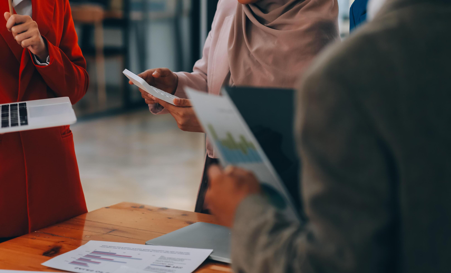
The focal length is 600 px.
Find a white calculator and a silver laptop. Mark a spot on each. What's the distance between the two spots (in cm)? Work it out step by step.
White calculator: pixel (149, 87), depth ~ 143.3 cm
Silver laptop: pixel (199, 239), depth ~ 132.7 cm
Offset across the image ~ 36.8 cm
Depth offset = 143.3 - 132.7 = 10.6 cm
Straight-line distance = sqrt(offset across the image**2 + depth offset**2) = sqrt(36.8**2 + 10.6**2) = 38.3 cm
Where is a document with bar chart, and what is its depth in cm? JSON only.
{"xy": [238, 143], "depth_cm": 100.7}
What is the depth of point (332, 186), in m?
0.863
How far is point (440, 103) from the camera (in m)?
0.866
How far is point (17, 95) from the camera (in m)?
1.493
